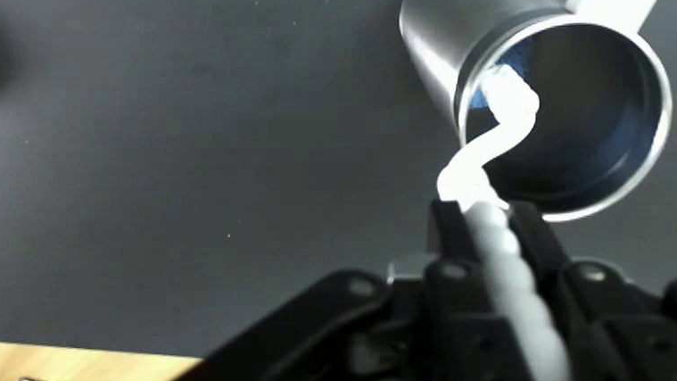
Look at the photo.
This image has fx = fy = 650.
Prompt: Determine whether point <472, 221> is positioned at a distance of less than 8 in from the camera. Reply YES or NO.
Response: YES

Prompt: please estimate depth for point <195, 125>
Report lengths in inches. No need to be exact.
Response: Roughly 20 in from the viewpoint.

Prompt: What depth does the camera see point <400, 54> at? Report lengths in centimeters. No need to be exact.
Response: Maybe 48 cm.

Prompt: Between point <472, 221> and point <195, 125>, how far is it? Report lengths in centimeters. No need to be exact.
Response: 38 cm

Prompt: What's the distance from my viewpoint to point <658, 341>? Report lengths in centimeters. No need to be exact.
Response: Approximately 10 cm.

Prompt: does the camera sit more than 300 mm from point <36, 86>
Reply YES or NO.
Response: YES

